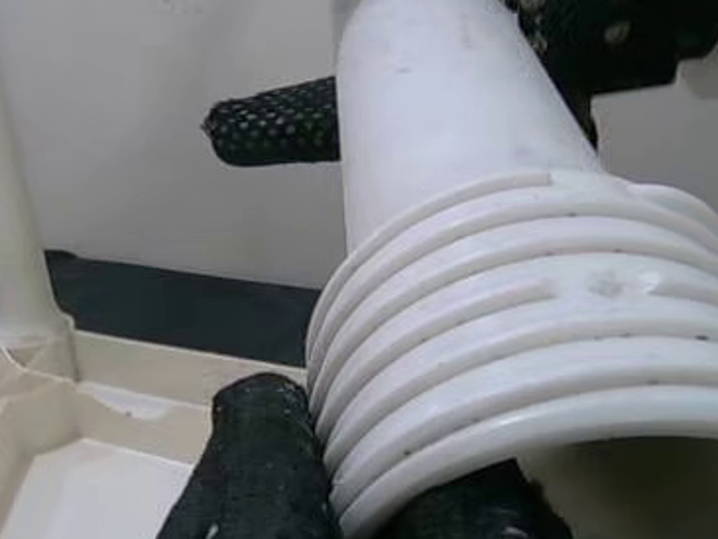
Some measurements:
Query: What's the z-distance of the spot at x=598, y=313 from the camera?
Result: 6.6 cm.
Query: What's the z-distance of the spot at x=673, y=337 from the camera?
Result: 6.7 cm.
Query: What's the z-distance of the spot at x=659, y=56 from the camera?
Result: 18.7 cm.
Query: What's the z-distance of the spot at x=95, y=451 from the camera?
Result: 39.5 cm.
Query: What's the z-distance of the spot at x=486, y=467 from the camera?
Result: 6.3 cm.
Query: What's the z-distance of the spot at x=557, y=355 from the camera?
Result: 6.4 cm.
